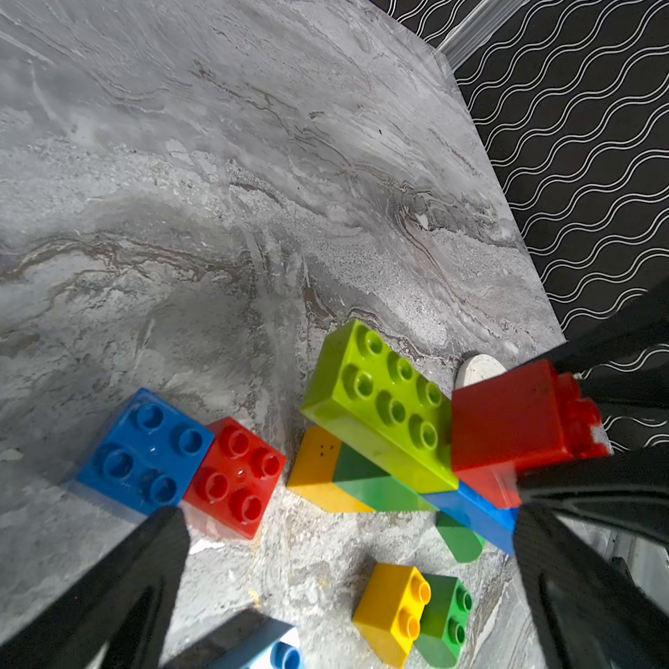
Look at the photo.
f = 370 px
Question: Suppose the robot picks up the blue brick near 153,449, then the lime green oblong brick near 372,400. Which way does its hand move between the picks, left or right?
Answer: right

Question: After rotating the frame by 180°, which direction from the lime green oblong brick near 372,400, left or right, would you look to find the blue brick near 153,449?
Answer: right

